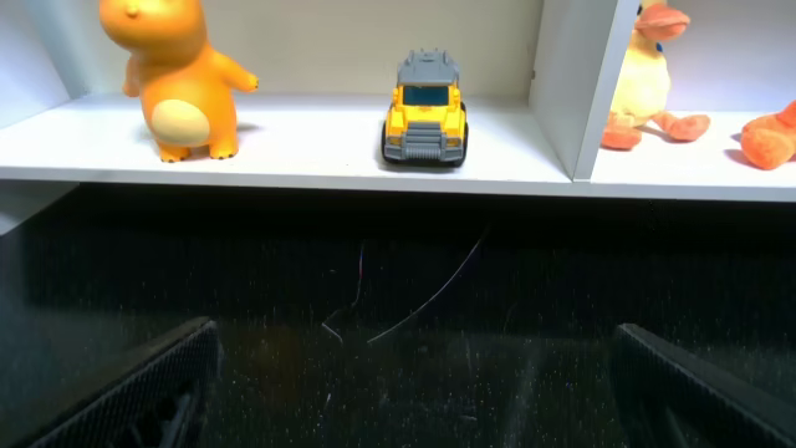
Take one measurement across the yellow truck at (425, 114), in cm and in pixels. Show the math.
Real size ≈ 8.2 cm
Opposite edges: (423, 162), (430, 50)
Size in pixels = sqrt((430 - 423)^2 + (162 - 50)^2) = 112 px
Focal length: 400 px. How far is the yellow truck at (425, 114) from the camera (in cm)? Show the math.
Distance = focal length * real size / size in pixels = 400 * 8.2 / 112 = 29.3 cm
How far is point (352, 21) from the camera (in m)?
0.429
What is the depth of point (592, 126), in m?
0.276
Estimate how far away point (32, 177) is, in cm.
32.8
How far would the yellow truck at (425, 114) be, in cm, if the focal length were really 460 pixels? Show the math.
Distance = focal length * real size / size in pixels = 460 * 8.2 / 112 = 33.7 cm
